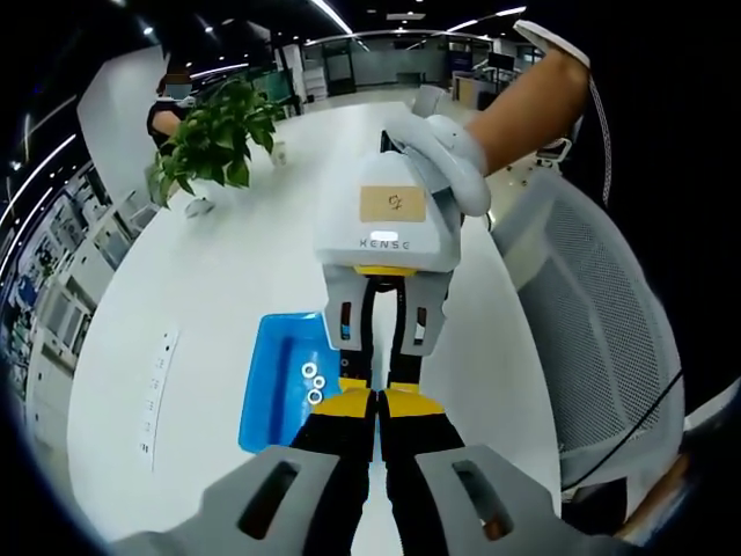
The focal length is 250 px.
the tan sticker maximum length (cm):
2.5
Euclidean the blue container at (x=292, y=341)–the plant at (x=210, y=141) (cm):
46.2
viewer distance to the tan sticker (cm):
9.0
